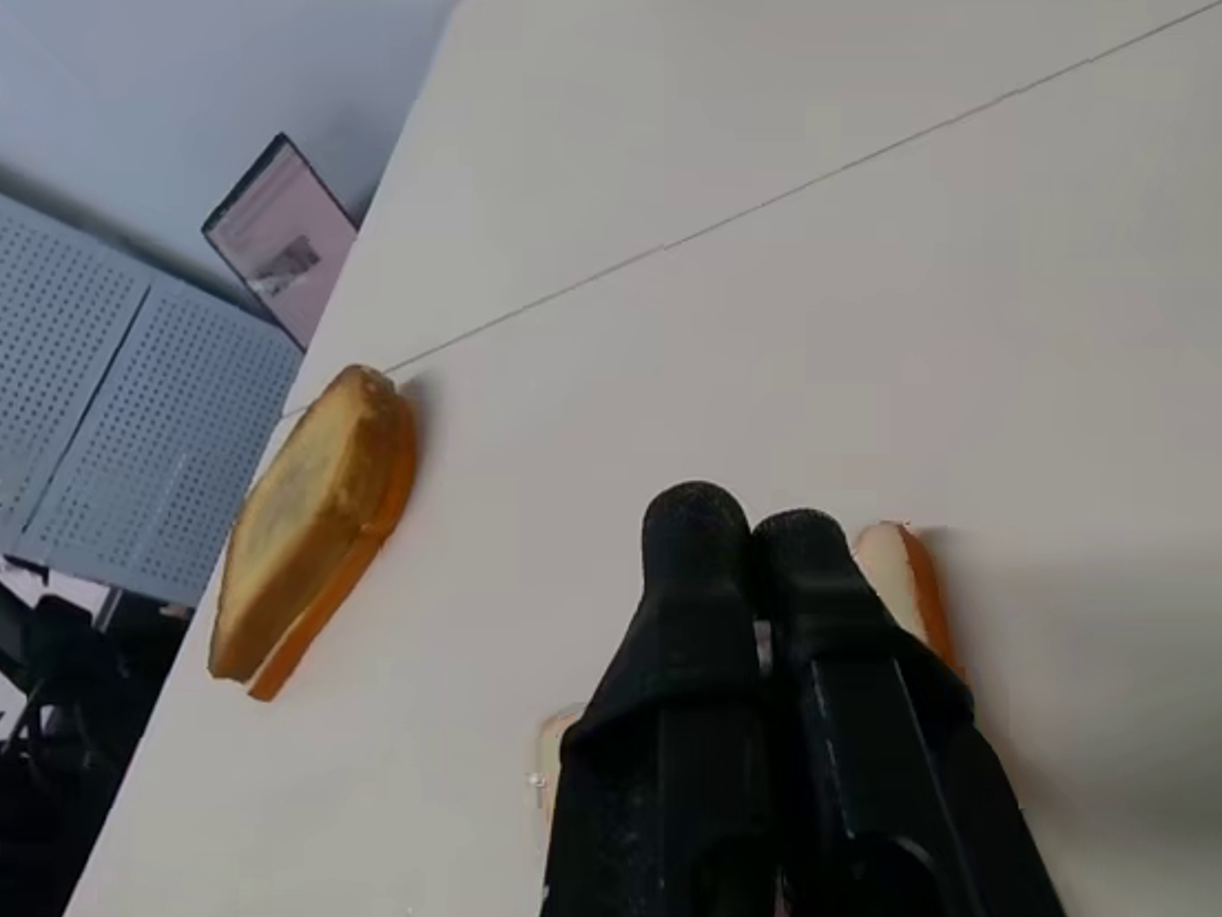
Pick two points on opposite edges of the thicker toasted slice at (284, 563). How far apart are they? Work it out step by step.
Real span ≈ 14.8 cm
Endpoints: (211, 672), (399, 396)
Span in pixels = √((399 − 211)² + (672 − 396)²) = 334 px
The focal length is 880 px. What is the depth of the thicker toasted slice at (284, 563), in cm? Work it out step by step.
Distance = focal length × real span ÷ span in pixels = 880 × 14.8 ÷ 334 = 39.0 cm
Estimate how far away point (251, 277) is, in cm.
110.1
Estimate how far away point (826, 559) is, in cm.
8.7
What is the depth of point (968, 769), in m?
0.064
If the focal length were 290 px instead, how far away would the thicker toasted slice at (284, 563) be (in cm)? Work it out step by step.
Distance = focal length × real span ÷ span in pixels = 290 × 14.8 ÷ 334 = 12.9 cm
